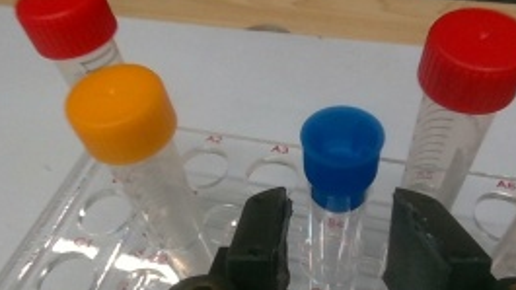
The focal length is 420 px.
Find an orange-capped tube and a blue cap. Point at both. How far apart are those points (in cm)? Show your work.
Orange-capped tube: at (121, 117), depth ≈ 8.3 cm
Blue cap: at (341, 131), depth ≈ 8.4 cm
Offset in the image plane ≈ 4.3 cm
Depth offset = 8.4 − 8.3 = 0.1 cm
Straight-line distance = √(offset in the image plane² + depth offset²) = √(4.3² + 0.1²) = 4.3 cm
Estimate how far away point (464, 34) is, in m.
0.081
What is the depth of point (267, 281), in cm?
7.5
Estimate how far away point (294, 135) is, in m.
0.242
